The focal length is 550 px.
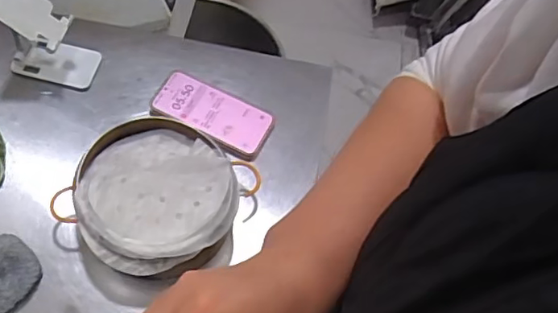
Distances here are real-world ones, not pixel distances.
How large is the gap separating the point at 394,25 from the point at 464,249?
1699mm

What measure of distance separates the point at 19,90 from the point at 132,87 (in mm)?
144

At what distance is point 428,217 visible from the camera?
0.814ft

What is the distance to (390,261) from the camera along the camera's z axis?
25.4cm

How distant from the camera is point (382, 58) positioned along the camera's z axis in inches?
69.26

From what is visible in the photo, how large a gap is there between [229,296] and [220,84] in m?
0.489

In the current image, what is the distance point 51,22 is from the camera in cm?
62.9

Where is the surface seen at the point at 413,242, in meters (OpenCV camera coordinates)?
(0.054, 0.037, 0.248)

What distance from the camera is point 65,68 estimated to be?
67.4 cm

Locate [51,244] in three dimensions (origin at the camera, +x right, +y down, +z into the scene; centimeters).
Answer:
(-24.9, 9.6, 55.7)

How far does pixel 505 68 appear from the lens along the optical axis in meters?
0.276

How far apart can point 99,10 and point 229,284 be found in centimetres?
65.6

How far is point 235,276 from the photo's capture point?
0.889 ft

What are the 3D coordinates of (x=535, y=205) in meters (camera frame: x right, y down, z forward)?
(0.084, 0.018, 0.210)

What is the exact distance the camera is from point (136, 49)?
0.718 m

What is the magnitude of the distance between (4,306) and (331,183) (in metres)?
0.363

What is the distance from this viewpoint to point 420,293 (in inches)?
9.11

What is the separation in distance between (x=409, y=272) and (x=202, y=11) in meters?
1.005
